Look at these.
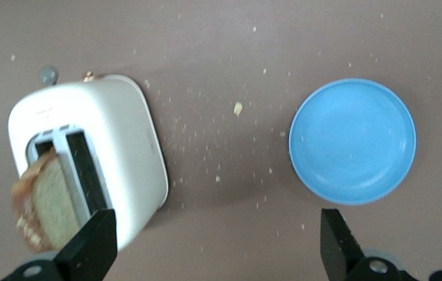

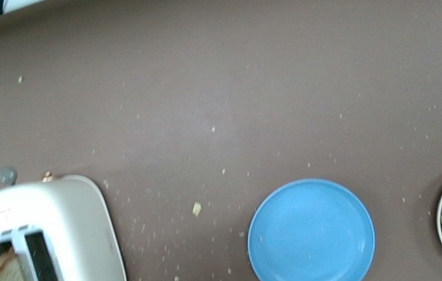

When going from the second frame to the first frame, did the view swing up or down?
down
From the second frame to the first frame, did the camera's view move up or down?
down
